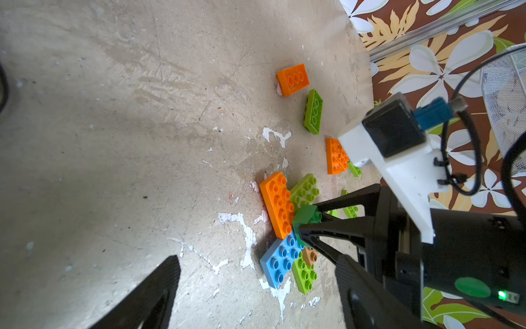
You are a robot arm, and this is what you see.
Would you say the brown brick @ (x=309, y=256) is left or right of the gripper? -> right
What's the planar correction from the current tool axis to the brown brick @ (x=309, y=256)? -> 64 mm to the right, 122 mm down
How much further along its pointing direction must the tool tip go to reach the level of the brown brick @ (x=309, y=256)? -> about 99 mm
